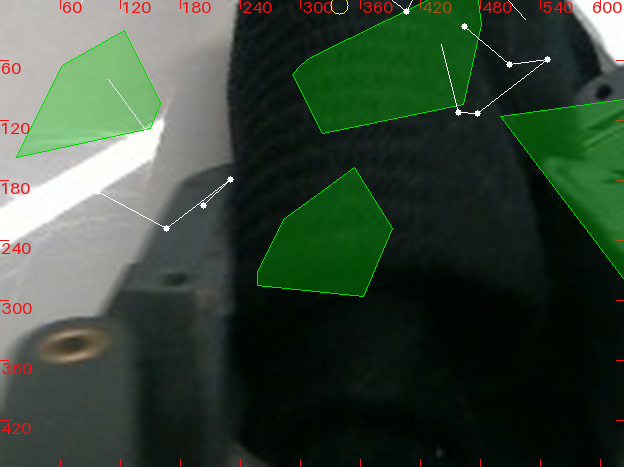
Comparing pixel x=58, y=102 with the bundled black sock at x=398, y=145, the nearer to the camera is the bundled black sock at x=398, y=145.
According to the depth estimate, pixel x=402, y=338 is 7.6 cm from the camera.
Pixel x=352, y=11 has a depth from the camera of 8.3 cm.
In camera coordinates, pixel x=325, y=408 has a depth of 7.4 cm.
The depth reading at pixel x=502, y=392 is 8.6 cm.
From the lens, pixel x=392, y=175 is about 7.7 cm away.
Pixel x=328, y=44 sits 8.2 cm from the camera.
